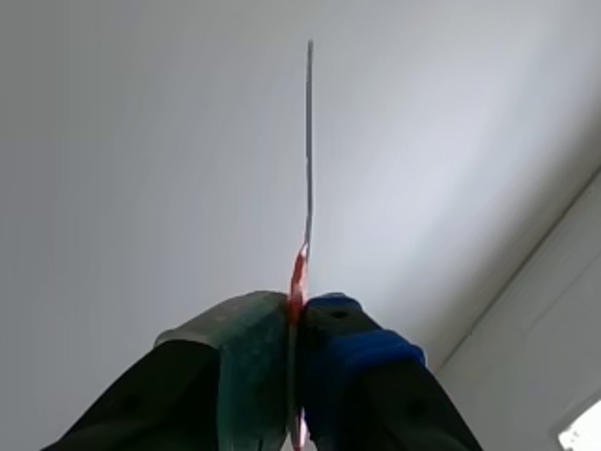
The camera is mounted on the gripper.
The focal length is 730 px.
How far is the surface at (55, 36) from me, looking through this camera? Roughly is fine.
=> 110 centimeters
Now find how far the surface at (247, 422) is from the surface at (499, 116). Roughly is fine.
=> 145 centimeters
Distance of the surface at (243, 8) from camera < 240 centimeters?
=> Yes
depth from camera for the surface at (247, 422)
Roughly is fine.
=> 11 centimeters
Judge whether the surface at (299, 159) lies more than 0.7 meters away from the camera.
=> Yes
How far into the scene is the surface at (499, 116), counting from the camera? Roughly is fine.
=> 148 centimeters
